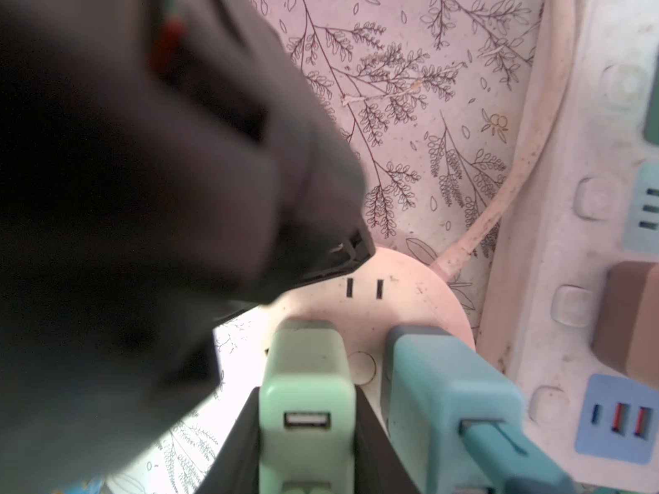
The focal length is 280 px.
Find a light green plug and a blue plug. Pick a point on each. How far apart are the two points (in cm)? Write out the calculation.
Light green plug: pixel (306, 359), depth ≈ 8.3 cm
Blue plug: pixel (443, 390), depth ≈ 7.7 cm
Difference across the image ≈ 3.8 cm
Depth difference = 8.3 − 7.7 = 0.6 cm
Total distance = √(difference across the image² + depth difference²) = √(3.8² + 0.6²) = 3.8 cm
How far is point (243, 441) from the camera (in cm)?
6.9
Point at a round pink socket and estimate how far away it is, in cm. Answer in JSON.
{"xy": [400, 281], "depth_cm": 11.8}
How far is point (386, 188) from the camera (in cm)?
14.4
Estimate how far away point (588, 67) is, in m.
0.111
